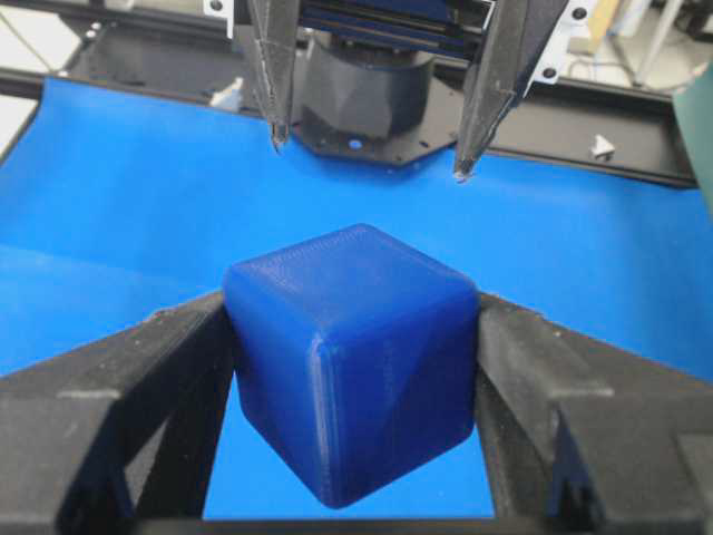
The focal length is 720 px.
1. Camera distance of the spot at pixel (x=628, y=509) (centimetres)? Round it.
About 8 cm from the camera.
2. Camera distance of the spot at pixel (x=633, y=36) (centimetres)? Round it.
About 261 cm from the camera.
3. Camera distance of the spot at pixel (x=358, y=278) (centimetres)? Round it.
About 14 cm from the camera.
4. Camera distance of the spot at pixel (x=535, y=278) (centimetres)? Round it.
About 63 cm from the camera.
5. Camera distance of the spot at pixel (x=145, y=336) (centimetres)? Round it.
About 12 cm from the camera.
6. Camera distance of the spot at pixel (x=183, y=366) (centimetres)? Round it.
About 11 cm from the camera.
